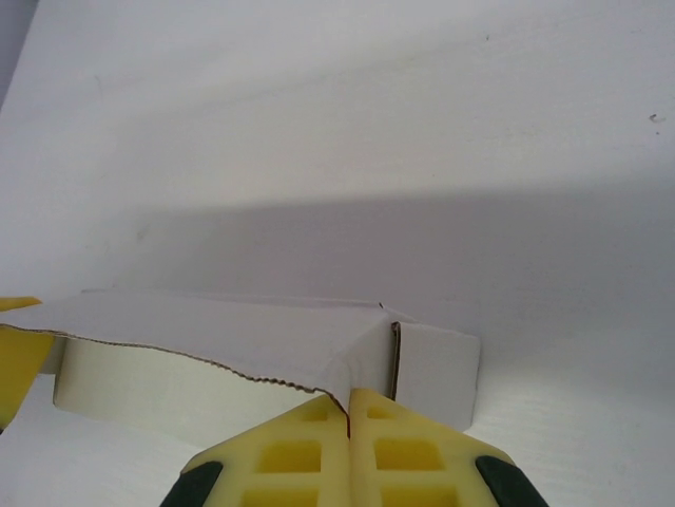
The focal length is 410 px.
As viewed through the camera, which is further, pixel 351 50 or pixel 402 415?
pixel 351 50

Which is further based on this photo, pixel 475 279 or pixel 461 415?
pixel 475 279

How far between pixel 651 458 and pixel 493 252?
3.77 inches

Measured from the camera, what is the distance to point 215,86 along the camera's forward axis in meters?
0.327

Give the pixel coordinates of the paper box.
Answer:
(254, 342)

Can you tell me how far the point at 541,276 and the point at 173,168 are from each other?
0.276m

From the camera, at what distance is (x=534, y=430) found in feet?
0.545

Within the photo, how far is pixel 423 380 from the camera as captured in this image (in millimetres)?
135

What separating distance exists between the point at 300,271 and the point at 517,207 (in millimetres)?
122

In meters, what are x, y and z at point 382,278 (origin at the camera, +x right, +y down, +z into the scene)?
(0.022, 0.013, 0.216)

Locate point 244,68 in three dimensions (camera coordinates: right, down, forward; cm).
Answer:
(-7.3, -14.2, 31.6)

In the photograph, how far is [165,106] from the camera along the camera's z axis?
0.355 meters

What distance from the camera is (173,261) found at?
0.298 m

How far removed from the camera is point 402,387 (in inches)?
4.81

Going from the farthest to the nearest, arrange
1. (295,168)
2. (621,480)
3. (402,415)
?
(295,168) → (621,480) → (402,415)

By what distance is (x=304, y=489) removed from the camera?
5.9 cm

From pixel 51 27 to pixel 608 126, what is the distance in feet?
2.134

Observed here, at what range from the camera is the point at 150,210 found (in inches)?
12.87
